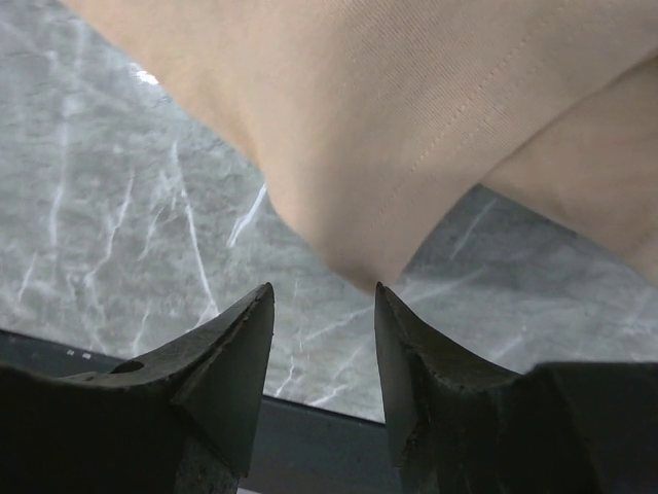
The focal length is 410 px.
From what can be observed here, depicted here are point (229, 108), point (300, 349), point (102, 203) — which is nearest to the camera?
point (229, 108)

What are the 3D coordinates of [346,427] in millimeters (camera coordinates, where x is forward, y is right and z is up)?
(235, 6, -107)

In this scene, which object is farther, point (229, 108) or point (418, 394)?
point (229, 108)

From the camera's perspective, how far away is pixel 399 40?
10.6cm

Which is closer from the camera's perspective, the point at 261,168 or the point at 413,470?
the point at 413,470

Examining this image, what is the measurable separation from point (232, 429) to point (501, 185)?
105 millimetres

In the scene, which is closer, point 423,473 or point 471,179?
point 423,473

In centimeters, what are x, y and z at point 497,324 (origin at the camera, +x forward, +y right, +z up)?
(17.2, 6.9, -3.4)

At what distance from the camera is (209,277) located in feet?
0.627

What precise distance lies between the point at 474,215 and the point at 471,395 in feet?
0.374

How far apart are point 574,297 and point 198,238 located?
15.8cm

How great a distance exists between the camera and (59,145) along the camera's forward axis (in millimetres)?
166

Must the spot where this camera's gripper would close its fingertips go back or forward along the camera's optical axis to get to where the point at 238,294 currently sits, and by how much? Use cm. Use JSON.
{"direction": "forward", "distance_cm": 4.5}

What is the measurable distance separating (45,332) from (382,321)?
23.3cm

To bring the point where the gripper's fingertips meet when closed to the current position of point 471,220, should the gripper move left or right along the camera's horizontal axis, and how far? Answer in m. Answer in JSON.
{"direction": "right", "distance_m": 0.055}

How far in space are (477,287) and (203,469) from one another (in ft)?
0.404

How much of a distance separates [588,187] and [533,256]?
3.8 centimetres

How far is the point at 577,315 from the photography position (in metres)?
0.162

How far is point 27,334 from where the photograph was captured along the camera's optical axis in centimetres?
25.2

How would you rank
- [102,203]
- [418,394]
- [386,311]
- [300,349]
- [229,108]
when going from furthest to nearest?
[300,349] → [102,203] → [229,108] → [386,311] → [418,394]

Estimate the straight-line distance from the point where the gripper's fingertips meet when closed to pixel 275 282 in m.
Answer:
0.042

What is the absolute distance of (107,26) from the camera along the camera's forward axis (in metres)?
0.134

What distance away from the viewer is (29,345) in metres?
0.256

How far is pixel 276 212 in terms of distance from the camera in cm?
16.3

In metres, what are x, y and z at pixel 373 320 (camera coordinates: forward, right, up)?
(0.186, 0.017, -0.035)

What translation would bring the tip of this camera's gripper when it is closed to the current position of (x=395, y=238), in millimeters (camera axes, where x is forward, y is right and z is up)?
(-3, 26, 21)

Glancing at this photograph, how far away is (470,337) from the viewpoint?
179 millimetres
